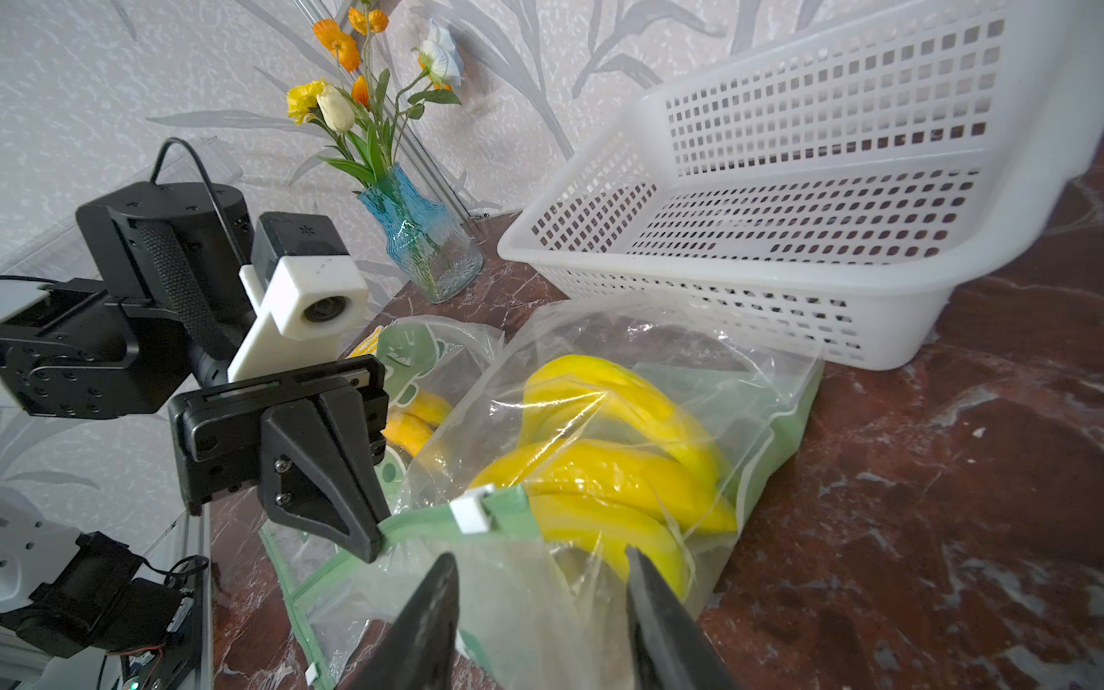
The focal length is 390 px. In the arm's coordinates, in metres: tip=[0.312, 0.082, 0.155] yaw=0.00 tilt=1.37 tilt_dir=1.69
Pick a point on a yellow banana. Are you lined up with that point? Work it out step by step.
Yellow banana: pixel (615, 523)
Where the gripper would land, going straight down: below the image
Gap right in the image ≈ -0.011 m
Gap up in the image ≈ 0.055 m
Image right, in the arm's axes = (cos(yaw), sin(yaw)) = (cos(0.00), sin(0.00)) = (1.000, 0.000)
Image up, in the arm's axes = (-sin(yaw), cos(yaw)) = (0.000, 1.000)
Move = gap right * image right + gap up * image up = -0.011 * (1.000, 0.000) + 0.055 * (0.000, 1.000) = (-0.011, 0.055) m
Target = tip + move = (0.312, 0.082) + (-0.011, 0.055) = (0.301, 0.137) m
Distance to move = sqrt((-0.011)^2 + 0.055^2) = 0.056 m
Lined up (within 0.02 m)? 0.056 >= 0.02, so no
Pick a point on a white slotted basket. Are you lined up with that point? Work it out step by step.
White slotted basket: pixel (837, 173)
Where the gripper would land, going straight down: below the image
Gap right in the image ≈ 0.218 m
Gap up in the image ≈ 0.313 m
Image right, in the arm's axes = (cos(yaw), sin(yaw)) = (cos(0.00), sin(0.00)) = (1.000, 0.000)
Image up, in the arm's axes = (-sin(yaw), cos(yaw)) = (0.000, 1.000)
Move = gap right * image right + gap up * image up = 0.218 * (1.000, 0.000) + 0.313 * (0.000, 1.000) = (0.218, 0.313) m
Target = tip + move = (0.312, 0.082) + (0.218, 0.313) = (0.530, 0.395) m
Distance to move = sqrt(0.218^2 + 0.313^2) = 0.381 m
Lined up (within 0.02 m)? 0.381 >= 0.02, so no
